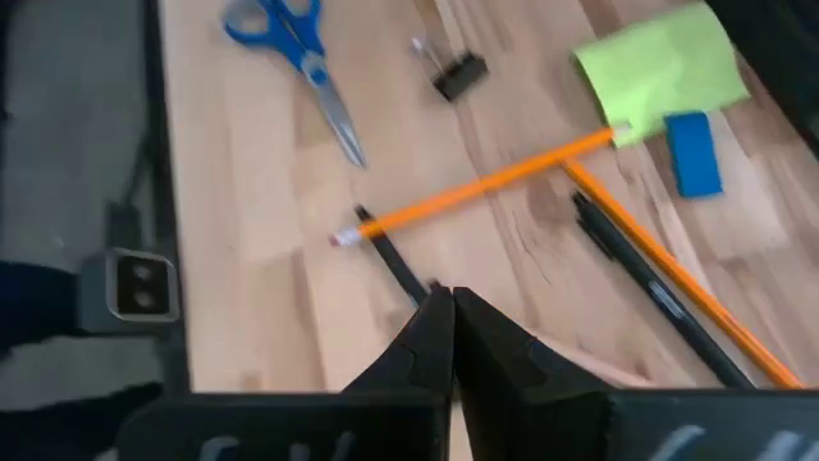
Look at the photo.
Say which of the black pen at (609, 238) and the small blue block at (698, 178) is closer to the gripper's fingertips. The black pen.
Distance from the jaw tips to the orange pencil at (547, 159) along the approach axis in mm? 143 millimeters.
Determine the left-right offset of the orange pencil at (547, 159) from the fingertips. Use mm. 63 millimeters right.
